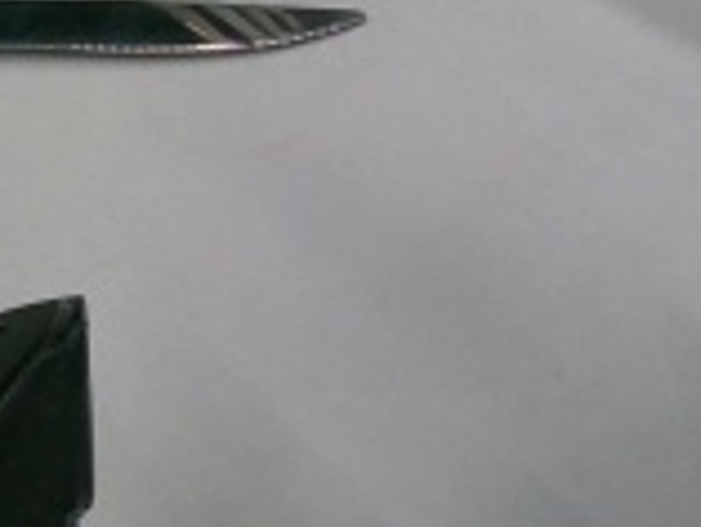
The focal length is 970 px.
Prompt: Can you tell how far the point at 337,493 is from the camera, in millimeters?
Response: 132 millimeters

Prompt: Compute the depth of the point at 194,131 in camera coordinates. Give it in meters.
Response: 0.18 meters

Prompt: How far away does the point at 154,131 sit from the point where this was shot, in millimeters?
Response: 177 millimeters

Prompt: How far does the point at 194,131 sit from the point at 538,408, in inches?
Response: 3 inches

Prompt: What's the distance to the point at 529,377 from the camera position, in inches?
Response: 6 inches

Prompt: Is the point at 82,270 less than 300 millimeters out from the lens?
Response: yes

